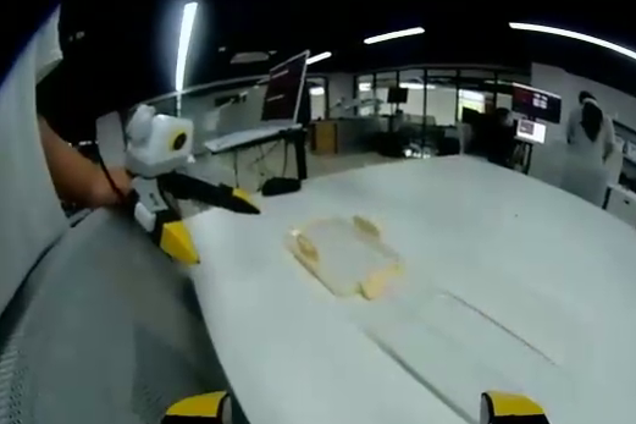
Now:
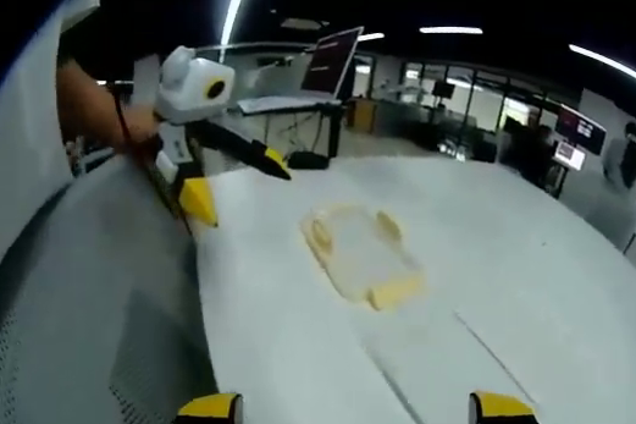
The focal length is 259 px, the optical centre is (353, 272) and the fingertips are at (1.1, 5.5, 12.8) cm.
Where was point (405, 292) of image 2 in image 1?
[392, 280]
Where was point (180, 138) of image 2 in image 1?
[153, 190]
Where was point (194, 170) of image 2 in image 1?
[171, 215]
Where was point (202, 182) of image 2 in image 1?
[179, 225]
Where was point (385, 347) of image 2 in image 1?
[382, 329]
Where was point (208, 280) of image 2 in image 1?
[206, 307]
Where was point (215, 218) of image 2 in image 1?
[196, 255]
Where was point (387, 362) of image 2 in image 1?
[387, 340]
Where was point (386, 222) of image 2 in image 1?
[362, 224]
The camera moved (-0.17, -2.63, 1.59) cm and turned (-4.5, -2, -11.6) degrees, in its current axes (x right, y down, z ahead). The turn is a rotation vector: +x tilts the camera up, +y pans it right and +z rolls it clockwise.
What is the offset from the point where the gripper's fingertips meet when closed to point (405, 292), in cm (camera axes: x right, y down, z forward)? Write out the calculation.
Same point in image 1: (392, 280)
Lens distortion: small
Without the rotation = (392, 280) rotated by (4.5, 2, 11.6) degrees = (401, 268)
Parallax in y = 268 − 292 = -24 px
Pixels from centre = 268 − 272 = -4 px
Depth = (focal length × move down − pixels from centre × move ahead) / parallax = (259 × (-2.63) − (-4) × 1.59) / (-24) = (-681.17 − (-6.36)) / (-24) = -674.81 / (-24) = 28.1 cm
Right of the camera ≈ 5.8 cm
Down from the camera ≈ 2.1 cm
Offset = (right, down, depth) − fingertips = (5.8, 2.1, 28.1) − (1.1, 5.5, 12.8) = (4.7, -3.4, 15.3) cm
Between the fingers? no
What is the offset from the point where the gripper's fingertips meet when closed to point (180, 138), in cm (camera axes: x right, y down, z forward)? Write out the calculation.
Same point in image 1: (153, 190)
Lens distortion: too large to triangulate
Depth ≈ 18.6 cm
Right of the camera ≈ -17.0 cm
Down from the camera ≈ -13.2 cm
Offset = (right, down, depth) − fingertips = (-17.0, -13.2, 18.6) − (1.1, 5.5, 12.8) = (-18.1, -18.7, 5.8) cm
Between the fingers? no
